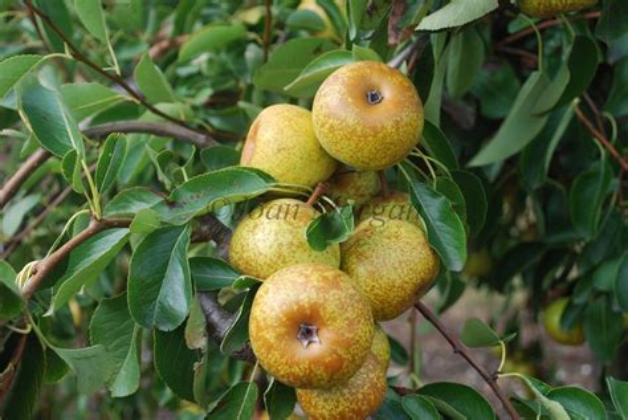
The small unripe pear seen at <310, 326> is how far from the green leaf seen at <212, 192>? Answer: The distance is about 9.3 cm.
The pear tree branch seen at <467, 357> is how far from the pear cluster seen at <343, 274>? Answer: The distance is about 11.6 cm.
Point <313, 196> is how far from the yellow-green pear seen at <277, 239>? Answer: The distance is about 4.2 cm.
